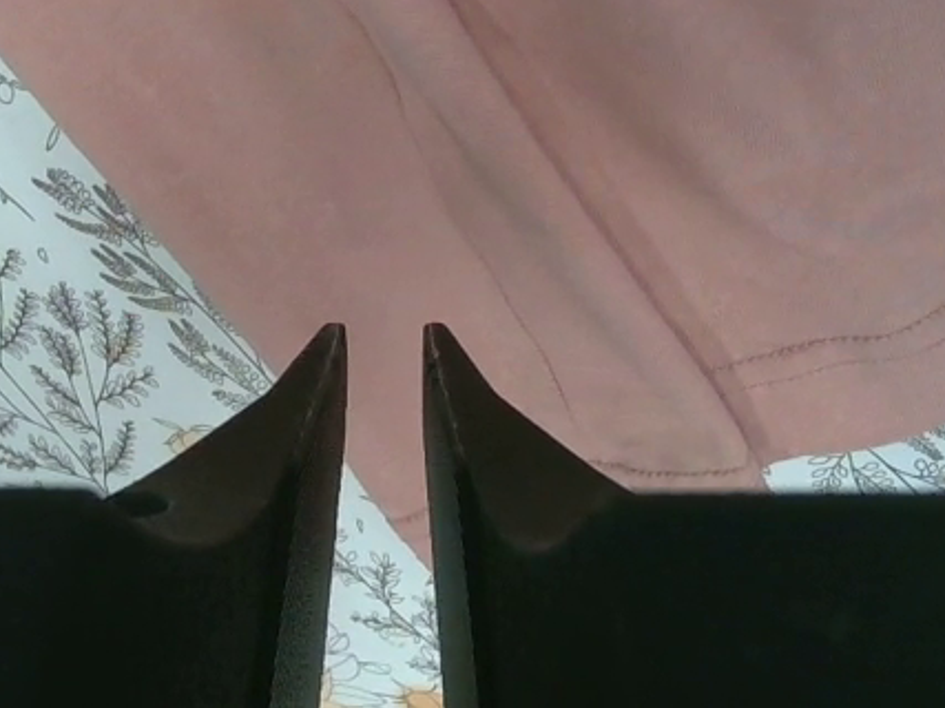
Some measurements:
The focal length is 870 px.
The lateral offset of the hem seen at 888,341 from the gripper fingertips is 108 mm right.
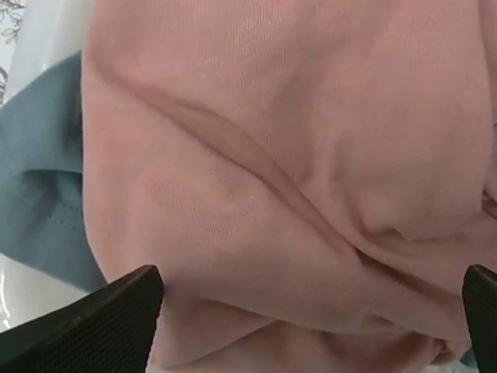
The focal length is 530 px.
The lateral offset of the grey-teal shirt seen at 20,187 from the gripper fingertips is 96 mm left.
